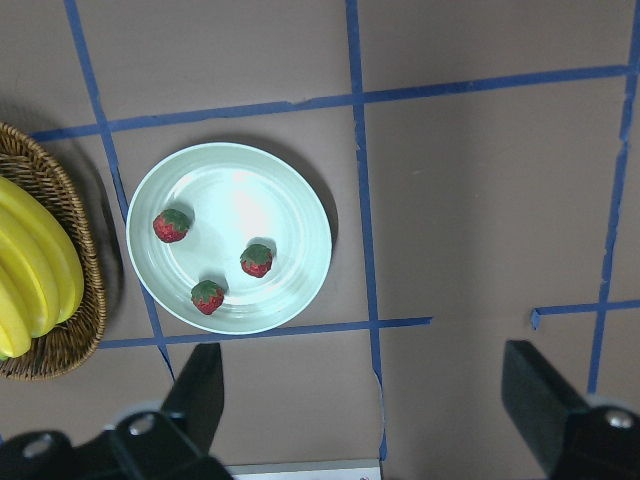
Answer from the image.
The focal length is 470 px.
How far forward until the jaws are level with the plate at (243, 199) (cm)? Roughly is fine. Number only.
30
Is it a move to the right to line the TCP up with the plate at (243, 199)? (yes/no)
No.
